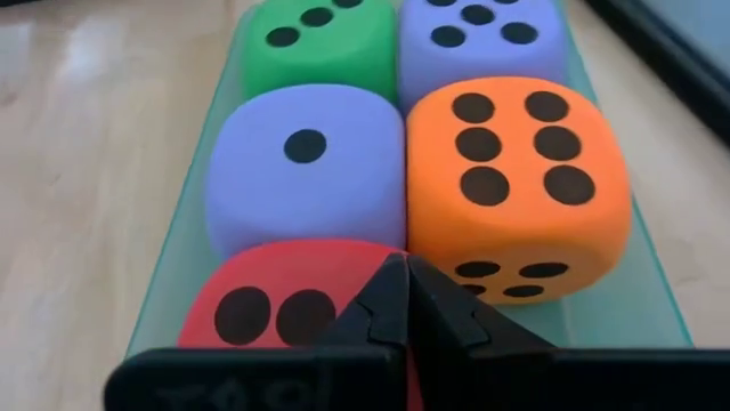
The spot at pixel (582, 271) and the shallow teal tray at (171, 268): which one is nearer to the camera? spot at pixel (582, 271)
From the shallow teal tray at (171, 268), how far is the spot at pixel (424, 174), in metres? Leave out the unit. 0.108
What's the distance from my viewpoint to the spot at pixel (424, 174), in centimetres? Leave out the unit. 11.0
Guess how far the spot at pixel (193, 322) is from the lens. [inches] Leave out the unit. 3.7
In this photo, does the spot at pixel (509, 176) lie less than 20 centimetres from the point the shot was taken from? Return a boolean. True
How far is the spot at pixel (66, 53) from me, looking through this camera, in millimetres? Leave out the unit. 196
